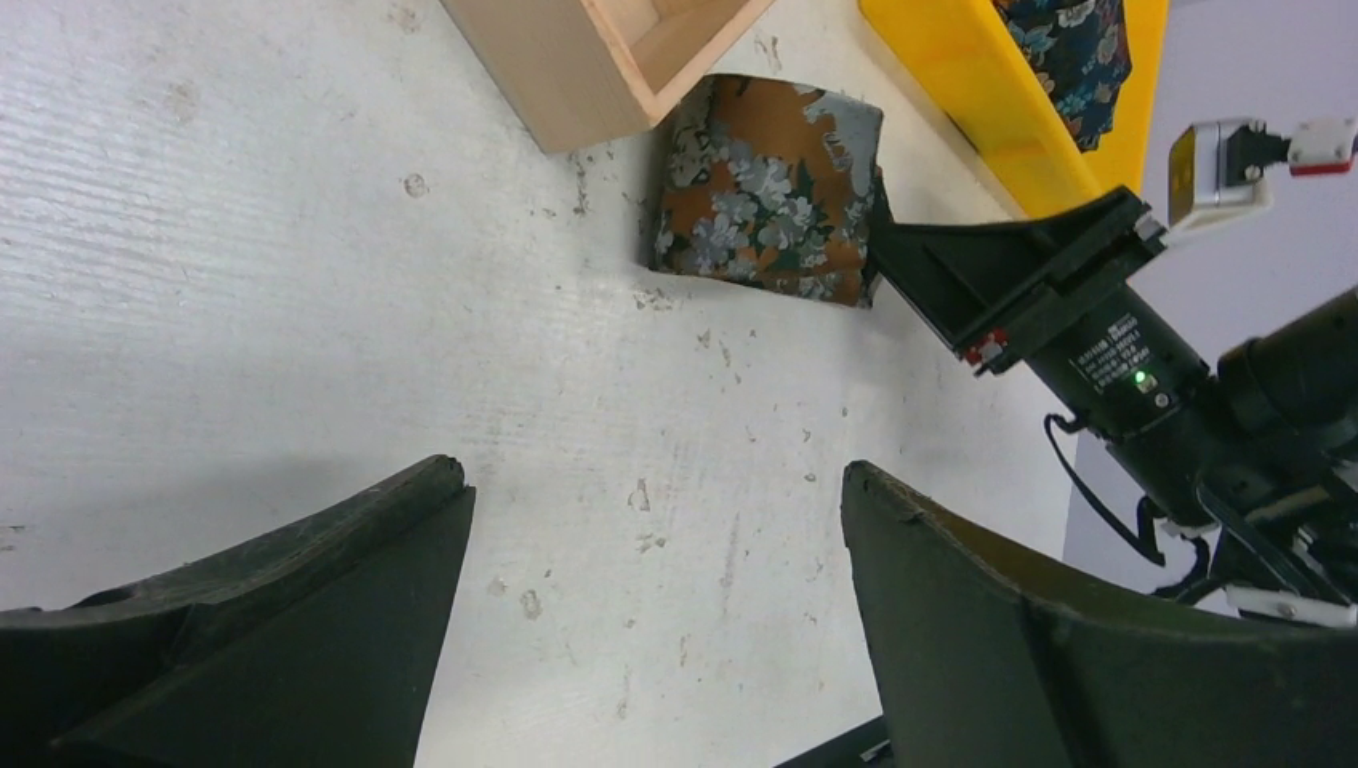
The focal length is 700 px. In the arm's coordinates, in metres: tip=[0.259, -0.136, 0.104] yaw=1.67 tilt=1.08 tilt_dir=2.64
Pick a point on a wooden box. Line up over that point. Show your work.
Wooden box: at (596, 63)
Spot straight below the gripper: (438, 430)
Gap right in the image ~ 0.021 m
Gap up in the image ~ 0.103 m
Image right, in the arm's axes = (cos(yaw), sin(yaw)) = (cos(1.67), sin(1.67)) = (-0.099, 0.995)
Image up, in the arm's axes = (-sin(yaw), cos(yaw)) = (-0.995, -0.099)
Move = gap right * image right + gap up * image up = 0.021 * (-0.099, 0.995) + 0.103 * (-0.995, -0.099) = (-0.105, 0.011) m
Target = tip + move = (0.259, -0.136) + (-0.105, 0.011) = (0.154, -0.125) m
Distance to move = sqrt((-0.105)**2 + 0.011**2) = 0.106 m
Lined up already (within 0.02 m)? 0.106 >= 0.02, so no
